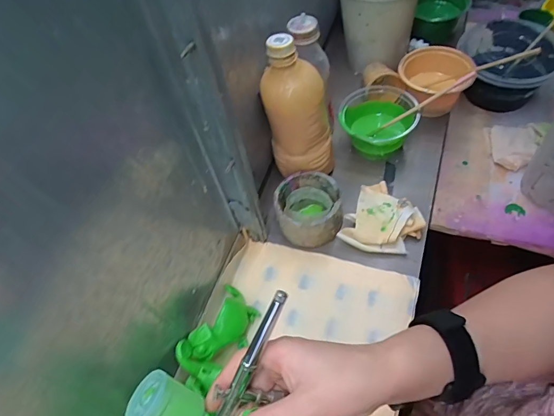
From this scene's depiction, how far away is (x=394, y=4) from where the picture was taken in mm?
592

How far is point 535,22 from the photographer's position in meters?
0.673

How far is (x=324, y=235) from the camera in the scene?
513 mm

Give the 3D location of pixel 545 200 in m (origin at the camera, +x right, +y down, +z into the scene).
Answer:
(0.396, -0.010, 0.554)

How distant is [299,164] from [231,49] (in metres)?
0.180

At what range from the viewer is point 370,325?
1.532 feet

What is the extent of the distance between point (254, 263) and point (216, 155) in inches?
7.32

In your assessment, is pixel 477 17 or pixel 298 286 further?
pixel 477 17

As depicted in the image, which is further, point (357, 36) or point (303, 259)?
point (357, 36)

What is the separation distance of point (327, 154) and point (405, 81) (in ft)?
0.640

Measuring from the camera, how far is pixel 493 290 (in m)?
0.316

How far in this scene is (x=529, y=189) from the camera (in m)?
0.560

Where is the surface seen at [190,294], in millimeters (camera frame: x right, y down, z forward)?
(-92, 93, 437)

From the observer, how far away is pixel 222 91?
13.56 inches

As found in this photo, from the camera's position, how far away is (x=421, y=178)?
0.587 metres

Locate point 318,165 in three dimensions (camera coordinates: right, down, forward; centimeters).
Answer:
(5.9, -5.9, 54.9)

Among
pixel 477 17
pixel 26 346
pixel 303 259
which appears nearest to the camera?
pixel 26 346

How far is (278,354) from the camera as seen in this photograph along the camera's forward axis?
10.61 inches

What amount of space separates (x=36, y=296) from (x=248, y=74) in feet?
1.091

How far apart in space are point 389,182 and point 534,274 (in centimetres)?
29.2

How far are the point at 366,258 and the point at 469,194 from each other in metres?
0.230

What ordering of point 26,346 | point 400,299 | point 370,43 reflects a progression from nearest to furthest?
1. point 26,346
2. point 400,299
3. point 370,43
